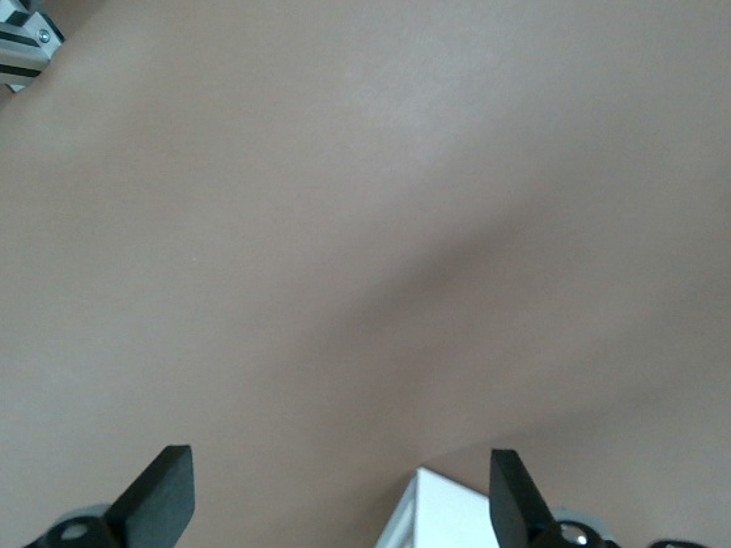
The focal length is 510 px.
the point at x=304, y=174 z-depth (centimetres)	49.5
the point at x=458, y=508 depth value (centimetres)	51.9
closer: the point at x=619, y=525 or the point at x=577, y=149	point at x=577, y=149
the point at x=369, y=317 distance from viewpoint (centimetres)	52.4
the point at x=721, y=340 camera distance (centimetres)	47.9
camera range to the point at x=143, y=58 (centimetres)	48.8
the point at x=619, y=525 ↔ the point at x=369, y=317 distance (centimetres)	36.4
